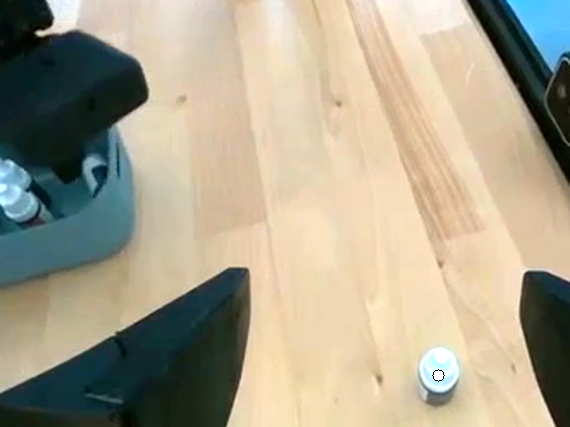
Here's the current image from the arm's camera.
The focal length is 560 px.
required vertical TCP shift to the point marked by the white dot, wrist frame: 4.3 inches down
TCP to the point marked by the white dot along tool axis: 4.5 inches
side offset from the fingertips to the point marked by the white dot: 1.5 inches right
